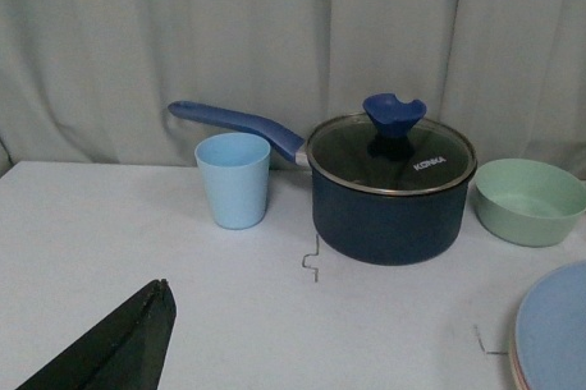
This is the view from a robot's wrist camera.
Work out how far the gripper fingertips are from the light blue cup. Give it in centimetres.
41.9
